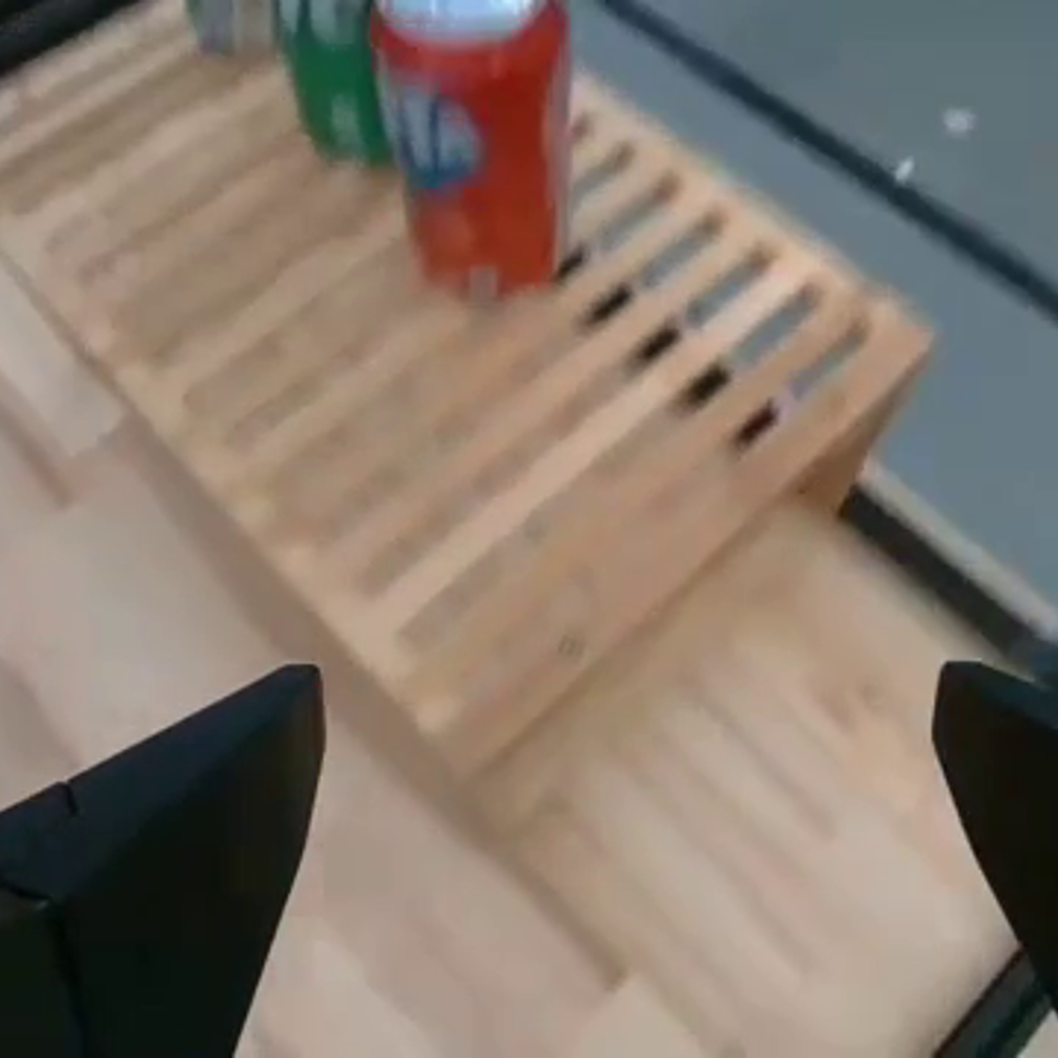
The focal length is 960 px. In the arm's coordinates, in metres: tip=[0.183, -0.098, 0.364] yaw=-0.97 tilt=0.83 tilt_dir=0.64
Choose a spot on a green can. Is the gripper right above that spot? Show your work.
Green can: pixel (327, 48)
Going straight down, the gripper lands at: (608, 942)
Error right in the picture ≈ -0.103 m
Error up in the picture ≈ 0.299 m
Picture right, in the arm's axes = (cos(yaw), sin(yaw)) = (cos(-0.97), sin(-0.97)) = (0.565, -0.825)
Picture up, in the arm's axes = (-sin(yaw), cos(yaw)) = (0.825, 0.565)
Move = error right × picture right + error up × picture up = -0.103 × (0.565, -0.825) + 0.299 × (0.825, 0.565) = (0.188, 0.254) m
New position = tip + move = (0.183, -0.098) + (0.188, 0.254) = (0.371, 0.156) m
Distance to move = √(0.188² + 0.254²) = 0.316 m
Lined up (within 0.02 m)? 0.316 ≥ 0.02, so no
